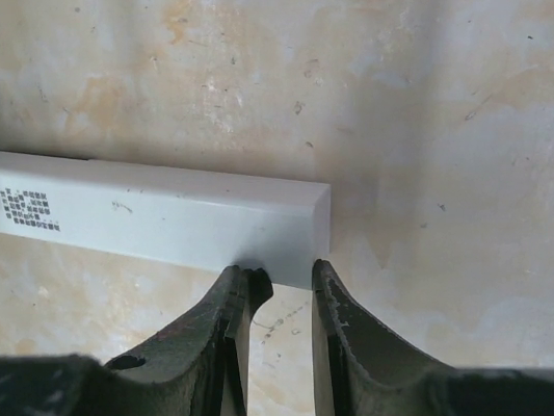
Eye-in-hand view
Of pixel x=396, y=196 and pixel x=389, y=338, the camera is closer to pixel x=389, y=338.
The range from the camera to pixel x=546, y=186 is 12.7 cm.
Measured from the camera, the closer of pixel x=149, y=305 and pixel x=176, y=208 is pixel x=176, y=208.
